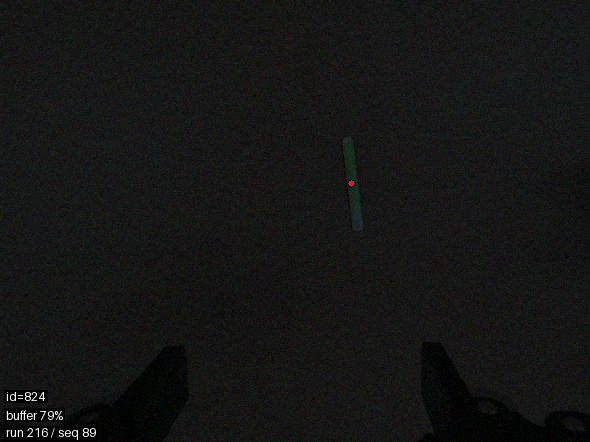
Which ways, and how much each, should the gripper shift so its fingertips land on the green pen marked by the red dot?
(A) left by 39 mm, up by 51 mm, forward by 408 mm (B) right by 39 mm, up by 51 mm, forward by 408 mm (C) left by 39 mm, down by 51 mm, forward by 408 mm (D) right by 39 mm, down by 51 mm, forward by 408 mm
(B) right by 39 mm, up by 51 mm, forward by 408 mm
